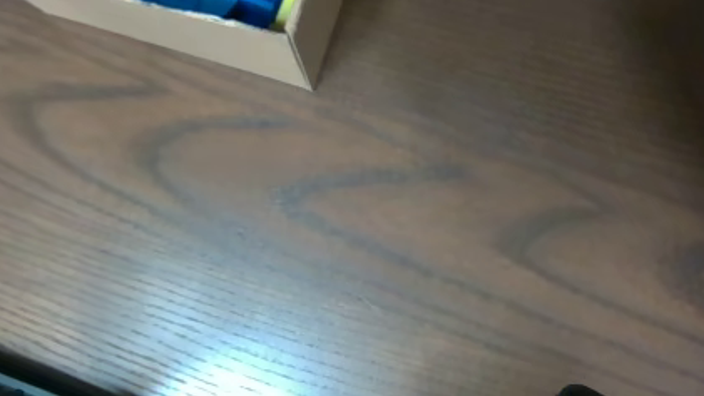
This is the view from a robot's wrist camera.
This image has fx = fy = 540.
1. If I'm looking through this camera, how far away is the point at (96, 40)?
34.7 cm
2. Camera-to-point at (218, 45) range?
29.9 cm
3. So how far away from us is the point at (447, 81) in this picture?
34.1 cm
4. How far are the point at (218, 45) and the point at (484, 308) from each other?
21.7 cm
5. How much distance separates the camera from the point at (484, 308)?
33.3 cm
